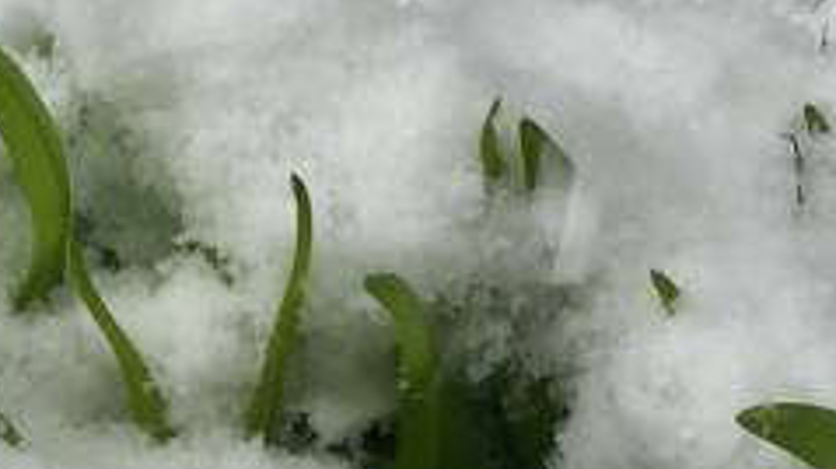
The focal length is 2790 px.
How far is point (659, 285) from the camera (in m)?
0.656
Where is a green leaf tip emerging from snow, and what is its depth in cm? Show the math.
Position in the image: (281, 323)
Opposite edges: (260, 439), (309, 190)
Size in the image = √((309 - 260)² + (439 - 190)²) = 254 px
True size ≈ 6.1 cm
Depth = focal length × true size / size in the image = 2790 × 6.1 / 254 = 67.0 cm
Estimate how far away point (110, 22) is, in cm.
71.3
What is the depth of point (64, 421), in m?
0.692
